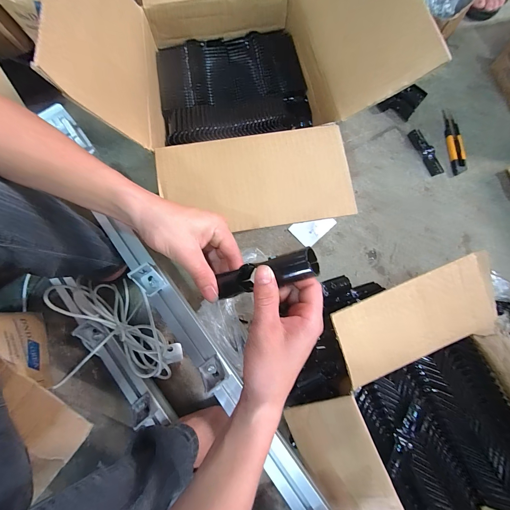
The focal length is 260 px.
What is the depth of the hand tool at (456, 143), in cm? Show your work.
Edges: (443, 110), (456, 175)
Physical size across the view ≈ 16.7 cm
Apparent size = √((456 − 443)² + (175 − 110)²) = 66 px
Depth = focal length × physical size / apparent size = 260 × 16.7 / 66 = 65.8 cm
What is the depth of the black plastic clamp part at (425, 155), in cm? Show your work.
Edges: (412, 129), (440, 174)
Physical size across the view ≈ 13.0 cm
Apparent size = √((440 − 412)² + (174 − 129)²) = 53 px
Depth = focal length × physical size / apparent size = 260 × 13.0 / 53 = 63.8 cm
